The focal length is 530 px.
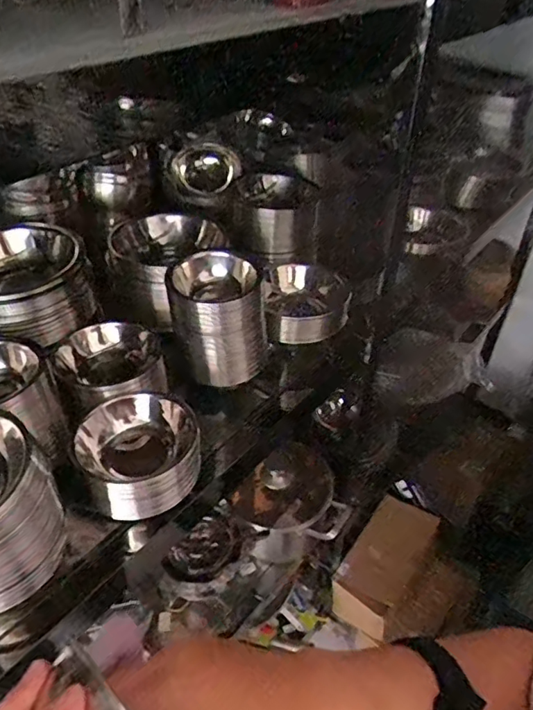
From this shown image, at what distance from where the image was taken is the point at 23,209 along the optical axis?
2.592 feet

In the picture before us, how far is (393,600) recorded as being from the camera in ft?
4.400

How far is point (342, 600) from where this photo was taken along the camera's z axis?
52.39 inches

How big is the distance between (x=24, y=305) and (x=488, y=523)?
49.70 inches

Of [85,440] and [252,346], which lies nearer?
[85,440]

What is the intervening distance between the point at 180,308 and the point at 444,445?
97.4 cm

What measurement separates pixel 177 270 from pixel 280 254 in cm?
26.9

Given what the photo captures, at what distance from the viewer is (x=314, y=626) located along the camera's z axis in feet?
4.795

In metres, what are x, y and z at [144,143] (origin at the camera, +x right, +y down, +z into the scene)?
(-0.207, -0.359, 0.896)

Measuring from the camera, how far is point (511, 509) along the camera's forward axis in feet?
4.430

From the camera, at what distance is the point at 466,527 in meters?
1.443

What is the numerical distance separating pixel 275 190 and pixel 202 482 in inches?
21.73

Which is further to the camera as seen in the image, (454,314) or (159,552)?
(454,314)

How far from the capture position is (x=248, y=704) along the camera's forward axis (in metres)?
0.290

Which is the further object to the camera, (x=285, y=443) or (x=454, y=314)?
(x=454, y=314)

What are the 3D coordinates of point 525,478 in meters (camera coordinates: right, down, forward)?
(0.640, 0.307, 1.307)

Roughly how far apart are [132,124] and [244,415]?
1.804 feet

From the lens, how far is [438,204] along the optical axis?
1014 mm

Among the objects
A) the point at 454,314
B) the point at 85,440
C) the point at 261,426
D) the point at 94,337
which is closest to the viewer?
the point at 85,440

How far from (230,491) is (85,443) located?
520mm

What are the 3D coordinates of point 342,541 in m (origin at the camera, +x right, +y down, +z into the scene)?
(0.213, 0.525, 1.480)

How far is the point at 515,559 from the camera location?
1386 mm

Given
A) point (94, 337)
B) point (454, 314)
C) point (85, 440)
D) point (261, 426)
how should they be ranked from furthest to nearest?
point (454, 314), point (261, 426), point (94, 337), point (85, 440)
